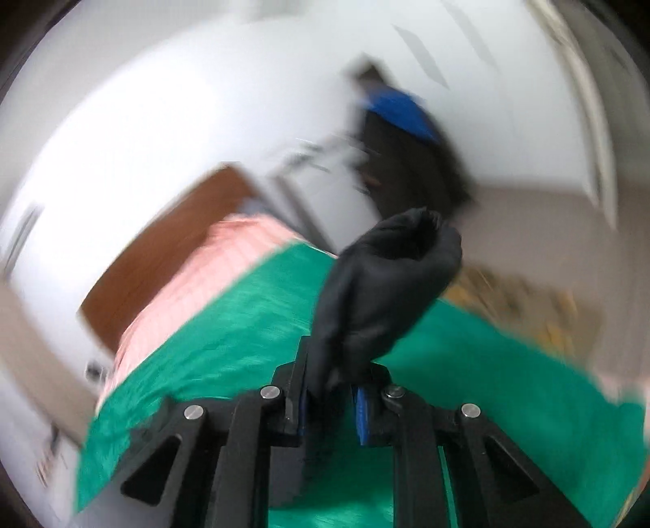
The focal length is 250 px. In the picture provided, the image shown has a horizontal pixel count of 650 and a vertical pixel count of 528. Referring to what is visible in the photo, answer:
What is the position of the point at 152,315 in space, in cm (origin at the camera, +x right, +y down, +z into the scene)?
(-111.8, 24.4, 129.9)

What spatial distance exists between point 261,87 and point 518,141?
1801 mm

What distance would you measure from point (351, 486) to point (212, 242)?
1666 mm

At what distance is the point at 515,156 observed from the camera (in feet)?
3.345

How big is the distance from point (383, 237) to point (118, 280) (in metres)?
2.058

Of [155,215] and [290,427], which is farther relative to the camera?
[155,215]

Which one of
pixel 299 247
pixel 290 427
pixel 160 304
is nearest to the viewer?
pixel 290 427

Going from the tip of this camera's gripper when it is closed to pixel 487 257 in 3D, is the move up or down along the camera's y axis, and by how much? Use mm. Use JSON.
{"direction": "up", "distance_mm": 126}

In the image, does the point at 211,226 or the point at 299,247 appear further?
the point at 211,226

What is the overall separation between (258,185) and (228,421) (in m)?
1.873

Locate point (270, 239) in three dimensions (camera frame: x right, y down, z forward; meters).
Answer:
(-0.313, -0.206, 1.329)

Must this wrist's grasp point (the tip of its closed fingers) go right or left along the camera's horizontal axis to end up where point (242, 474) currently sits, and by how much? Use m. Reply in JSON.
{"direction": "left", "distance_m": 0.022}

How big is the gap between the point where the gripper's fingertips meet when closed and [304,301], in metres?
0.455

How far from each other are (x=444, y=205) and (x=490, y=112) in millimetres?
659

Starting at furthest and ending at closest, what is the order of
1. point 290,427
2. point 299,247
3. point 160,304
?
1. point 160,304
2. point 299,247
3. point 290,427

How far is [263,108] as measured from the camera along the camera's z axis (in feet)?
5.067

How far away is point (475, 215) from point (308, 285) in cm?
120.0

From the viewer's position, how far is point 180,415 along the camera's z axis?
62 millimetres

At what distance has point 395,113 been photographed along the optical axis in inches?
43.58

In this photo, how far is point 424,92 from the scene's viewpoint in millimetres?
1216

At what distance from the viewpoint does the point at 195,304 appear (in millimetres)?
1200

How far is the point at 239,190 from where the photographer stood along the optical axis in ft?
5.413

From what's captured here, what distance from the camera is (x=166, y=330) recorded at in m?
1.140

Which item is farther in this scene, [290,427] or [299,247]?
[299,247]

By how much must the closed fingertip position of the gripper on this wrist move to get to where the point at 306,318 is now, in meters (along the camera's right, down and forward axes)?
(-0.045, 0.049, 0.382)

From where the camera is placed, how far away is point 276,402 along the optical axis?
0.076 metres

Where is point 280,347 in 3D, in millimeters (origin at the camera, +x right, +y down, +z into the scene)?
(-94, 138, 476)
